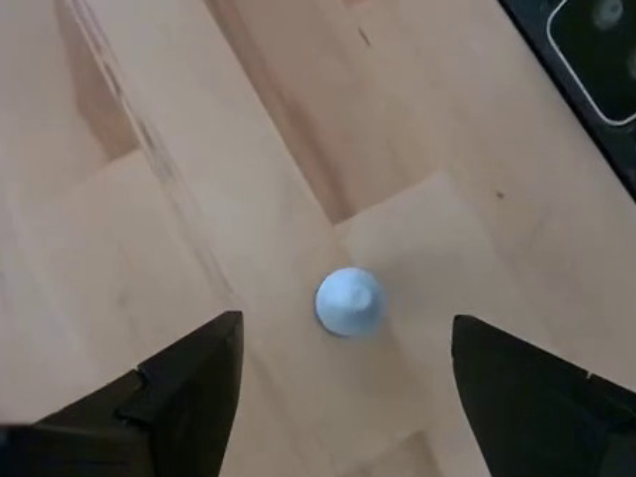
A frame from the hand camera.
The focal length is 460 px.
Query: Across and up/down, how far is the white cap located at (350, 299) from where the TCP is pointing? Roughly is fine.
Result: About 0 centimetres to the left and 1 centimetre up.
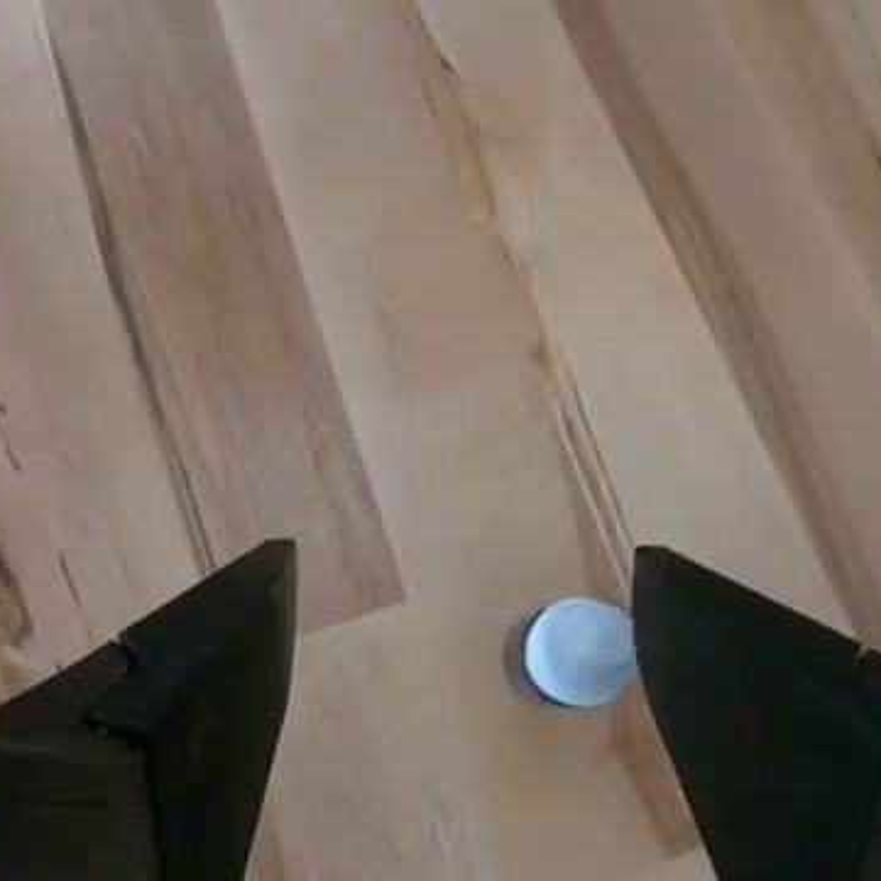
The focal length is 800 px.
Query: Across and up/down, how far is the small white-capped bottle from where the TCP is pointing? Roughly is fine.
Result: About 2 centimetres to the right and 2 centimetres down.
